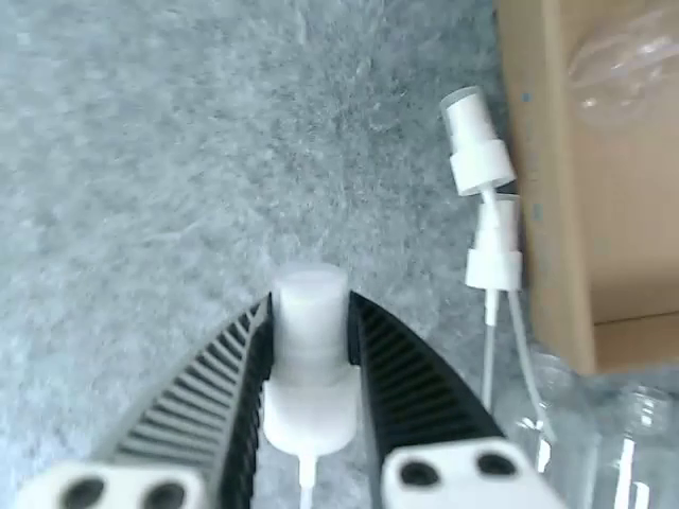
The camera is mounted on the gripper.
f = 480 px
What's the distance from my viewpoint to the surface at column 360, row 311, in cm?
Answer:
13 cm
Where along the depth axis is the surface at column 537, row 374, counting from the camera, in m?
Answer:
0.23 m
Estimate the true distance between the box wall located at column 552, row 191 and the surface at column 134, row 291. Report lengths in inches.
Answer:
8 in
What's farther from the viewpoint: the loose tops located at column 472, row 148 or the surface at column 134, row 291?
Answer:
the surface at column 134, row 291
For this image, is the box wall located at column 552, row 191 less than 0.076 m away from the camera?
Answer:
no
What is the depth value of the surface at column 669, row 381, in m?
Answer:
0.22 m
